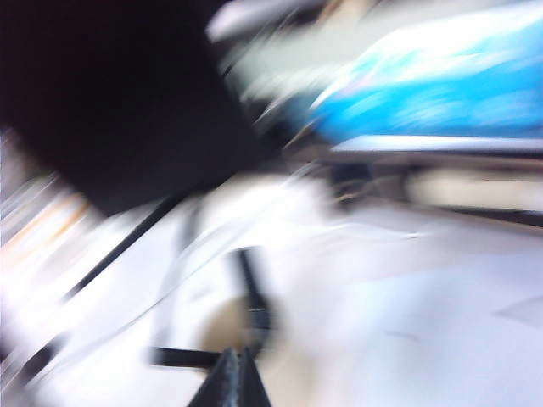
If you stretched a string from the surface at (159, 392) straight to the surface at (306, 84), how long would it be? Measure in meters. Format: JSON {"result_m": 0.505}
Q: distance between the surface at (218, 80) and the surface at (427, 95)? Measure in meters. Format: JSON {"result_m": 0.279}
the depth at the surface at (90, 371)? Measure in meters. Format: JSON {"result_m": 0.455}
The surface at (218, 80) — depth? Measure in meters. Format: JSON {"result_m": 0.493}
Which is further into the scene, the surface at (524, 62) or the surface at (15, 302)? Format: JSON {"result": "surface at (15, 302)"}
Is the surface at (306, 84) or is the surface at (159, 392) the farther one from the camera? Format: JSON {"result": "surface at (306, 84)"}
What is the distance between the camera and the surface at (427, 95)? Measure in meters. Format: JSON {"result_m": 0.303}
